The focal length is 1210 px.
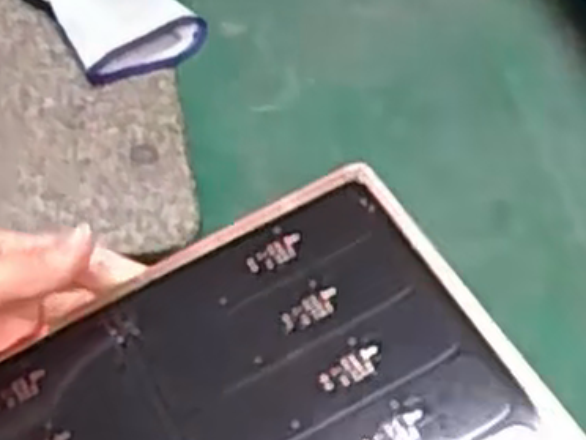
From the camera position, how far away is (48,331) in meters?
0.502

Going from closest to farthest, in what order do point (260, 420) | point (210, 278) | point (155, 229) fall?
point (260, 420) < point (210, 278) < point (155, 229)

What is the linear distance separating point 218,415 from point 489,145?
1024 mm

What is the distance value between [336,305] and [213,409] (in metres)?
0.064

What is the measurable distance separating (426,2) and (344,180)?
1.036 metres

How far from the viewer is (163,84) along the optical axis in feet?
2.362

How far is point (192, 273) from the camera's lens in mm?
504

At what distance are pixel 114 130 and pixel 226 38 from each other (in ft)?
2.635

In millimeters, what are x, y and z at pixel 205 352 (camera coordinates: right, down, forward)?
(-34, 52, 476)

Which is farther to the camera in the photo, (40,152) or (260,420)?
(40,152)

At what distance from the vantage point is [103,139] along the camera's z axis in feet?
2.284

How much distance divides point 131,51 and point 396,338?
12.91 inches

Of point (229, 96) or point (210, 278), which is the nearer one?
point (210, 278)

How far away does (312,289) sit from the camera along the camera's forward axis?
48.3cm

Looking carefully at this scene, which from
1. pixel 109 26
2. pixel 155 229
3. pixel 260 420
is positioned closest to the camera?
pixel 260 420

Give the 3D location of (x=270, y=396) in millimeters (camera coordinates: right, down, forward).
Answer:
(-9, 66, 455)

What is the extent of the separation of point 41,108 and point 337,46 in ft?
2.733

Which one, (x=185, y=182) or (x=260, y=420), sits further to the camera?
(x=185, y=182)

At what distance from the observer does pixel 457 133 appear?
1444mm

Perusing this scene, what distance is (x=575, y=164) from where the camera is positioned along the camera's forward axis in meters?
1.401

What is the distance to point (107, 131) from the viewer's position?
69.9 centimetres

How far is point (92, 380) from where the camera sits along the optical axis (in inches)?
18.96

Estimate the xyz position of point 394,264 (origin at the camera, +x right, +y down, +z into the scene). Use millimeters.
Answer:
(41, 18, 490)
